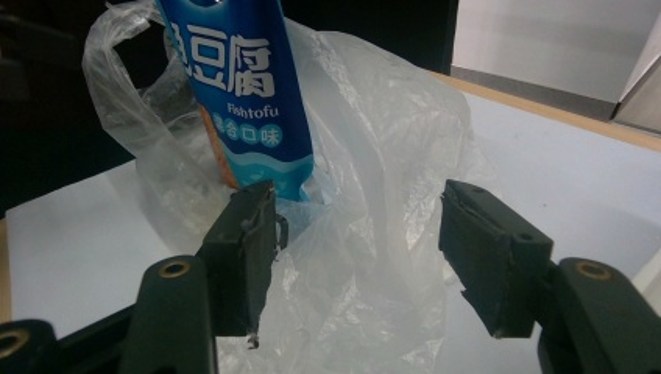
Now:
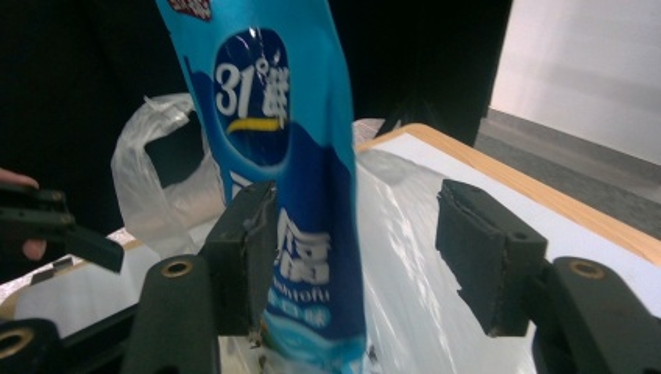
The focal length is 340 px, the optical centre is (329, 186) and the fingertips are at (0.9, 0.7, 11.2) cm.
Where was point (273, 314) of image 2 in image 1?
[236, 152]
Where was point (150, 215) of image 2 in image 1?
[126, 112]
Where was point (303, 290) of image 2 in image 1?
[257, 110]
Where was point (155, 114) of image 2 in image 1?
[117, 19]
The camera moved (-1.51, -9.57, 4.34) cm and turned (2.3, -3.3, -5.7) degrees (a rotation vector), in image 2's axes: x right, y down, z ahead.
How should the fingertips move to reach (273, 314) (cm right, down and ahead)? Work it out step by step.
Match in image 1: (236, 152)
Lens distortion: small
Without the rotation = (236, 152) rotated by (-2.3, 3.3, 5.7) degrees = (260, 158)
Shift in y = 158 - 314 = -156 px
Pixels from centre = 158 - 186 = -28 px
Depth = (focal length * move down - pixels from centre * move ahead) / shift = (340 * (-9.57) - (-28) * 4.34) / (-156) = (-3253.8 - (-121.52)) / (-156) = -3132.28 / (-156) = 20.1 cm
Right of the camera = (x - centre x) * depth / focal length = (273 - 329) * 20.1 / 340 = -3.3 cm
Down from the camera = (y - centre y) * depth / focal length = (314 - 186) * 20.1 / 340 = 7.6 cm
Offset = (right, down, depth) - fingertips = (-3.3, 7.6, 20.1) - (0.9, 0.7, 11.2) = (-4.2, 6.9, 8.9) cm
Would the fingertips close on that exact spot? no
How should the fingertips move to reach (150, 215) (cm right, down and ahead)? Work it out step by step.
Match in image 1: (126, 112)
Lens distortion: small
Without the rotation = (126, 112) rotated by (-2.3, 3.3, 5.7) degrees = (161, 110)
Shift in y = 110 - 215 = -105 px
Pixels from centre = 110 - 186 = -76 px
Depth = (focal length * move down - pixels from centre * move ahead) / shift = (340 * (-9.57) - (-76) * 4.34) / (-105) = (-3253.8 - (-329.84)) / (-105) = -2923.96 / (-105) = 27.8 cm
Right of the camera: about -14.8 cm
Down from the camera: about 2.4 cm
Offset = (right, down, depth) - fingertips = (-14.8, 2.4, 27.8) - (0.9, 0.7, 11.2) = (-15.7, 1.7, 16.6) cm
Would the fingertips close on that exact spot? no
